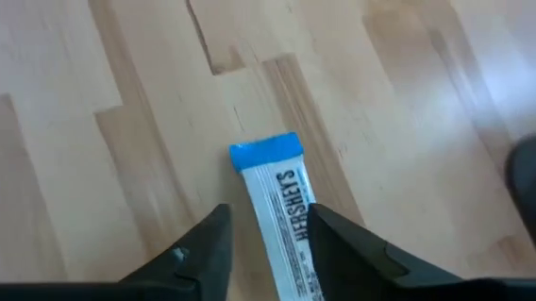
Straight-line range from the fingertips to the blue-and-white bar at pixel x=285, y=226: 2.2 cm.
